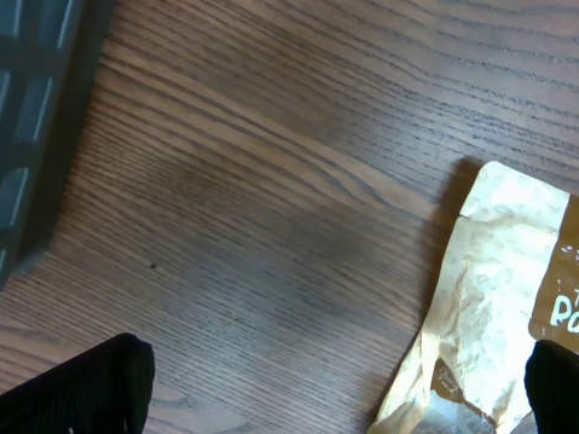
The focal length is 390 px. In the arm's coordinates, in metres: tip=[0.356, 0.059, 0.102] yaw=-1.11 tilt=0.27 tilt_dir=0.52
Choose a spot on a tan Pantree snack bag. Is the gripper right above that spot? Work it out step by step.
Tan Pantree snack bag: at (560, 276)
Spot straight below the gripper: (337, 243)
Error right in the image: about 0.099 m
Error up in the image: about -0.005 m
Image right, in the arm's axes = (cos(yaw), sin(yaw)) = (cos(-1.11), sin(-1.11)) = (0.445, -0.896)
Image up, in the arm's axes = (-sin(yaw), cos(yaw)) = (0.896, 0.445)
Move = error right * image right + error up * image up = 0.099 * (0.445, -0.896) + (-0.005) * (0.896, 0.445) = (0.040, -0.091) m
Target = tip + move = (0.356, 0.059) + (0.040, -0.091) = (0.396, -0.032) m
Length of the move = sqrt(0.040^2 + (-0.091)^2) = 0.099 m
Lined up (within 0.02 m)? 0.099 >= 0.02, so no
